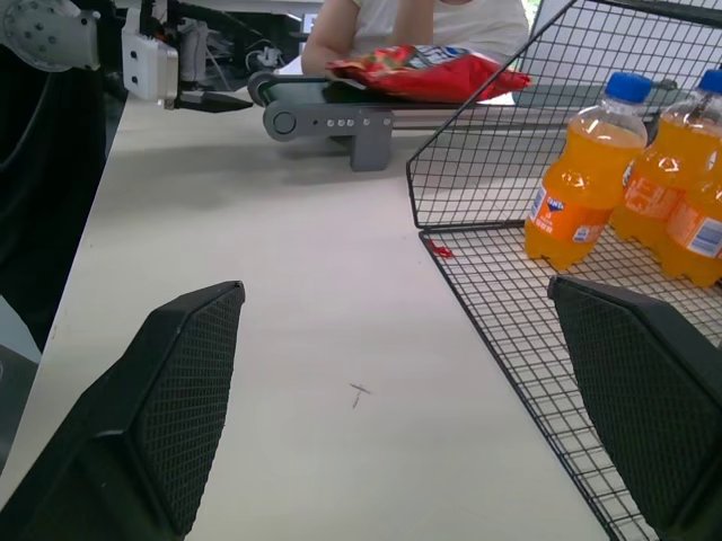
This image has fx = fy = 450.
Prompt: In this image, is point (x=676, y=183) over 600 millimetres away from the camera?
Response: No

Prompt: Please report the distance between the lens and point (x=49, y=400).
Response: Depth: 24.8 centimetres.

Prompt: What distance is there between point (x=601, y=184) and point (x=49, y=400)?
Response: That's roughly 39.7 centimetres.

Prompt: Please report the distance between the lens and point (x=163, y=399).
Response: Around 6.3 centimetres.

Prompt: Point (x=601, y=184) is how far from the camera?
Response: Estimated at 34.0 centimetres.

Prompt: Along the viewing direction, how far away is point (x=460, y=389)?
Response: About 28.3 centimetres from the camera.

